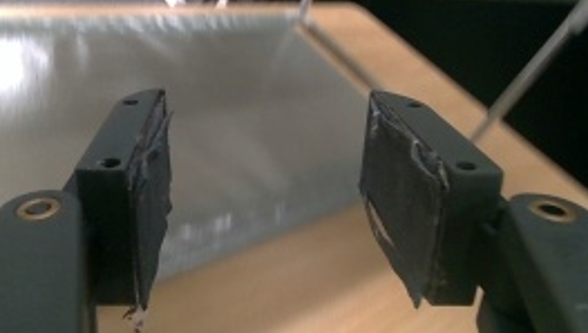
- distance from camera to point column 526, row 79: 43.4 centimeters
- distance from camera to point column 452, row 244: 8.4 centimeters
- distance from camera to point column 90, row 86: 36.4 centimeters
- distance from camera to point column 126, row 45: 41.9 centimeters
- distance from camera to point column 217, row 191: 34.7 centimeters
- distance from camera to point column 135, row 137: 8.2 centimeters
